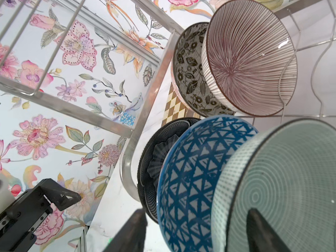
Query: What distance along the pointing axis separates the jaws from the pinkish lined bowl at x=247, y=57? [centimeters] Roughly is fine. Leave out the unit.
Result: 17
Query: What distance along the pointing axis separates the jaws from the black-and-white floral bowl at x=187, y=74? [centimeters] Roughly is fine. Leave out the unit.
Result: 20
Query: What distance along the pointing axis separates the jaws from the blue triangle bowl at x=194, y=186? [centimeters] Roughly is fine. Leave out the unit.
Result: 4
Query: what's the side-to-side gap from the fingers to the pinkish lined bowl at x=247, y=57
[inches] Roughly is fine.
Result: 3 right
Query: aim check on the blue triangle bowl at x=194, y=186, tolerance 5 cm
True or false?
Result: true
